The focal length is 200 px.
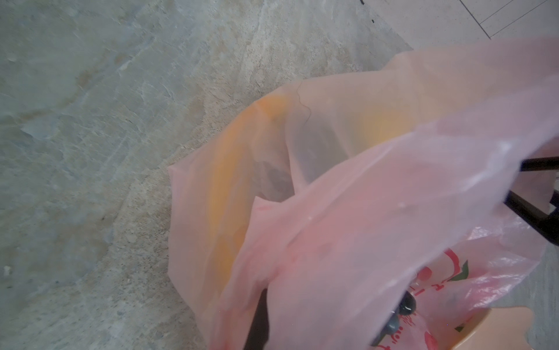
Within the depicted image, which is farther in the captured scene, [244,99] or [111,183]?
[244,99]

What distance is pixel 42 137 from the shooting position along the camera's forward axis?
12.2cm

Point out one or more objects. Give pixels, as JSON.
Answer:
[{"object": "banana", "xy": [223, 194]}]

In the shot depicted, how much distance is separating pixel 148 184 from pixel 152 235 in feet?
0.113

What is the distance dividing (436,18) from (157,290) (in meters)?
0.559

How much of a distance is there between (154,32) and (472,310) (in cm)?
37.0

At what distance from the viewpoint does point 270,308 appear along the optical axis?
0.073m

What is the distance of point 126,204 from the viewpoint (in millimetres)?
134

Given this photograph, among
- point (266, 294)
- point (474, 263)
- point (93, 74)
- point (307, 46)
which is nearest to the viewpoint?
point (266, 294)

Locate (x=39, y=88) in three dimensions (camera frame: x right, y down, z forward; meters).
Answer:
(-0.150, -0.058, 0.126)

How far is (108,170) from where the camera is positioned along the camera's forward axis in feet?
0.438

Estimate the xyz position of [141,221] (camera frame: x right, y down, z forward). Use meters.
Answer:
(-0.090, 0.024, 0.136)

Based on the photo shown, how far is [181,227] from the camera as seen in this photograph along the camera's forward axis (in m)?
0.143

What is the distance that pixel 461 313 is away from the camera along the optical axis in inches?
7.17

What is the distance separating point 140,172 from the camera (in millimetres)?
141

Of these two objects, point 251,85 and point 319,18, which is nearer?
point 251,85

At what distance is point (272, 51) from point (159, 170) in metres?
0.168

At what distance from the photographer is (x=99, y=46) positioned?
14.6 cm
